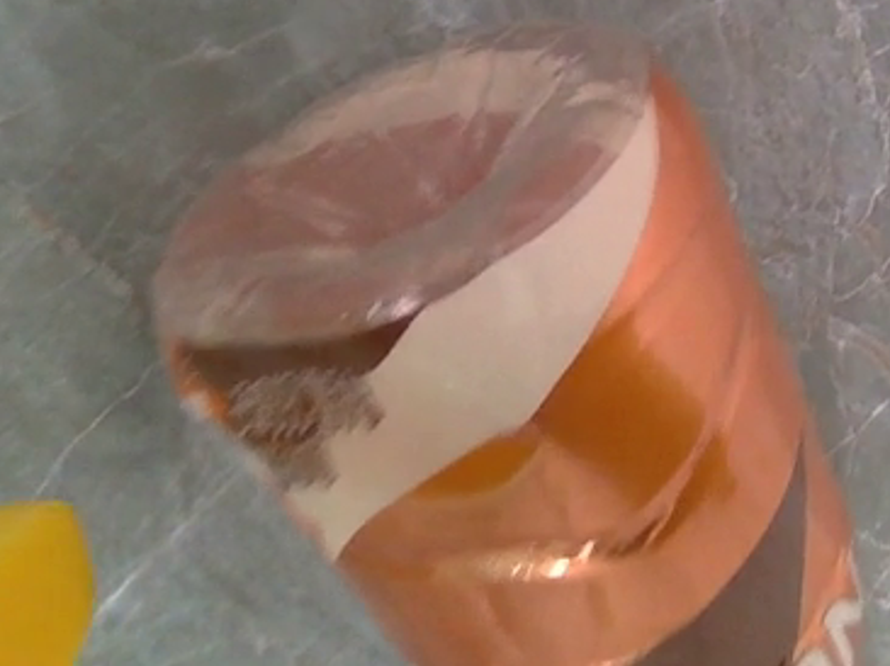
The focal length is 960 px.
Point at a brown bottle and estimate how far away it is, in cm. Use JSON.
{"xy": [514, 416], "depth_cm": 7.6}
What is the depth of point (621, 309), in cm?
7.7
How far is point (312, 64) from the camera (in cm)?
12.9
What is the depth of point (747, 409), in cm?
9.1
